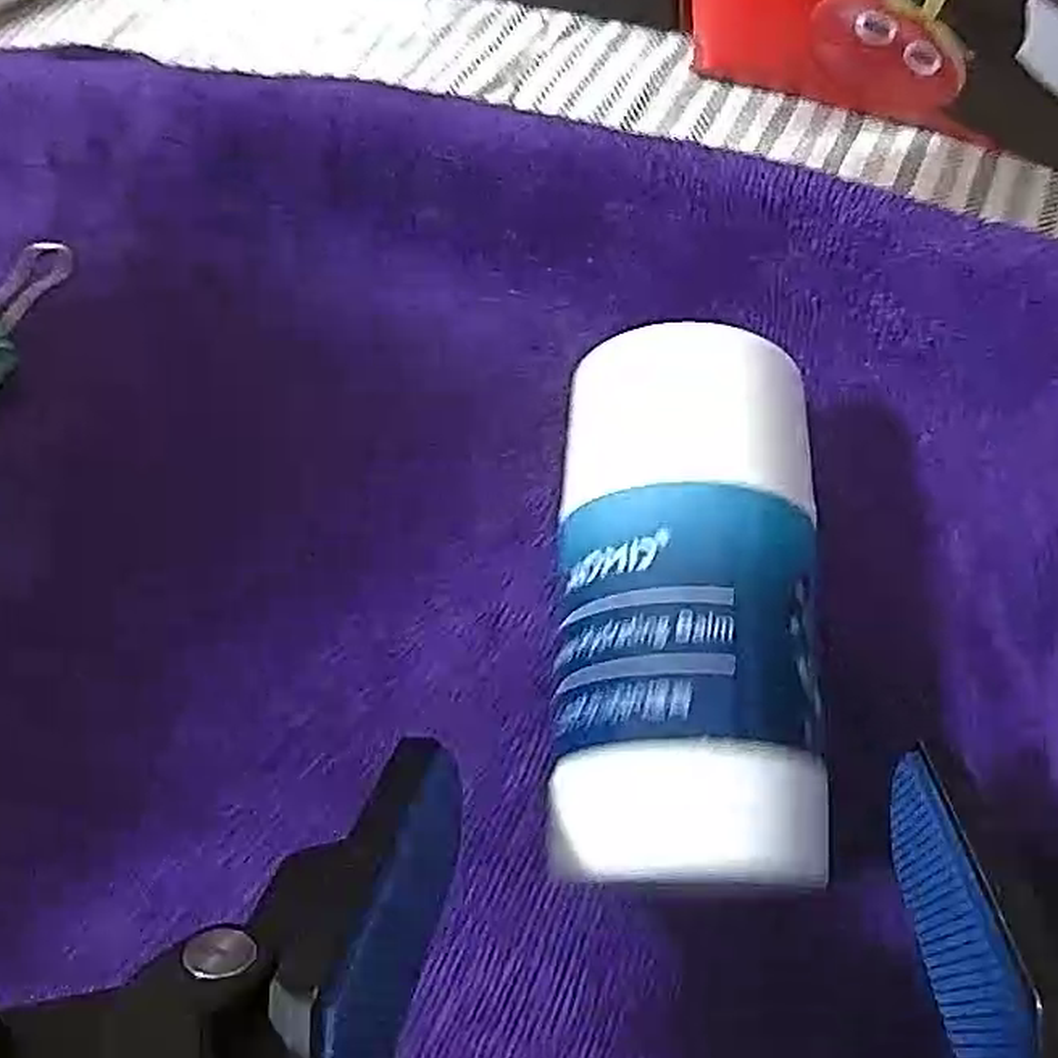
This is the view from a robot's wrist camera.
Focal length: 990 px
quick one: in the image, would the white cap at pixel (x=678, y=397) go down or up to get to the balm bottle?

down

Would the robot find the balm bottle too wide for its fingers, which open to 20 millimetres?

yes

